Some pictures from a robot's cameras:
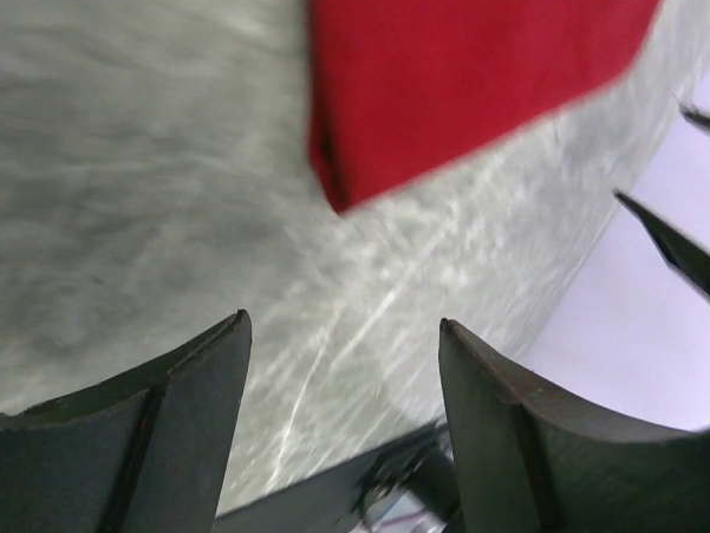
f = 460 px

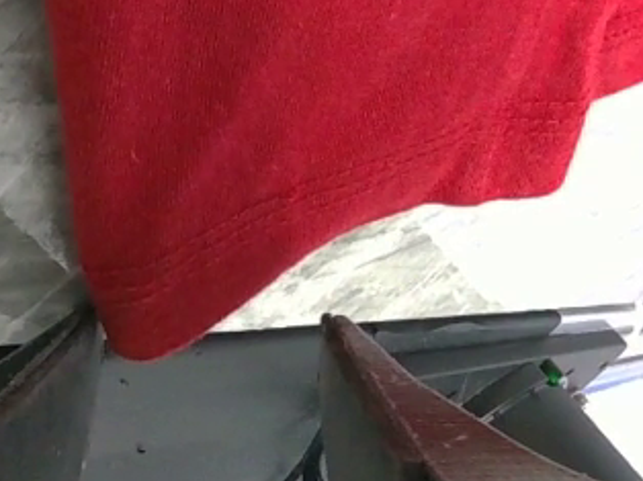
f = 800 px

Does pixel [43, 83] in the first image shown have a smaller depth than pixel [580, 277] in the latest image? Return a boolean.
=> true
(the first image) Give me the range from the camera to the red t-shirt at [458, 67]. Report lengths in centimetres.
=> ~17.8 centimeters
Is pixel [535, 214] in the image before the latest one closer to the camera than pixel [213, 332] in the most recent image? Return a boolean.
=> false
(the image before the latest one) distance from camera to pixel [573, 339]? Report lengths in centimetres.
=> ~67.7 centimeters
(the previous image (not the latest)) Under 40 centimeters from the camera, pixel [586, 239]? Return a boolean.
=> false
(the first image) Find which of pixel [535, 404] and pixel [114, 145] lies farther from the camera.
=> pixel [114, 145]
